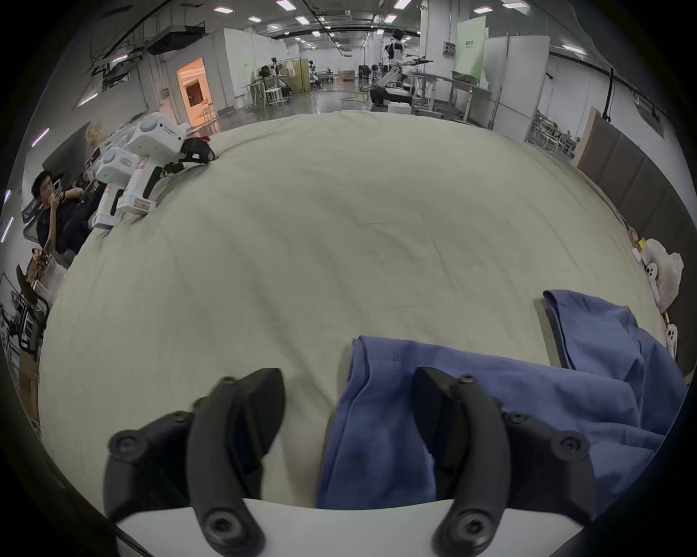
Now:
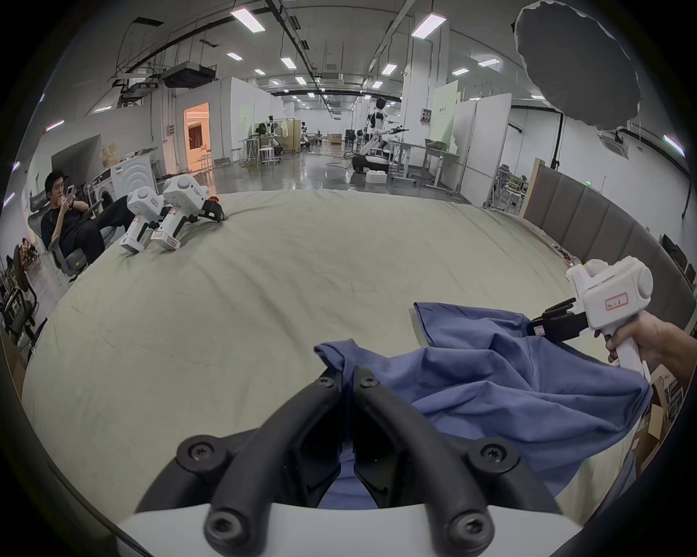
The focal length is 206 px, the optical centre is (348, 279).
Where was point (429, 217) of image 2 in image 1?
[488, 147]
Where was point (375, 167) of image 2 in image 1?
[397, 99]
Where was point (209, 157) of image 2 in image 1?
[212, 109]
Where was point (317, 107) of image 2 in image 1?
[325, 46]
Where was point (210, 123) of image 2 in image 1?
[208, 77]
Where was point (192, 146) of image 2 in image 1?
[192, 103]
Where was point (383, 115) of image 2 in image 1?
[403, 46]
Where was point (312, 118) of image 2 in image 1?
[320, 57]
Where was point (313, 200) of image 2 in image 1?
[332, 123]
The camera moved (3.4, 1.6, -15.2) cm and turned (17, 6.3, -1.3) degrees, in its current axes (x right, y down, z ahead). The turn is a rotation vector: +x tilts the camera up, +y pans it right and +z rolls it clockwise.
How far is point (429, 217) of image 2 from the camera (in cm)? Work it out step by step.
Same point in image 1: (488, 147)
Lens distortion: too large to triangulate
Depth ≈ 60.4 cm
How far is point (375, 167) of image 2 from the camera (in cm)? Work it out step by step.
Same point in image 1: (397, 99)
Lens distortion: too large to triangulate
Depth ≈ 331.1 cm
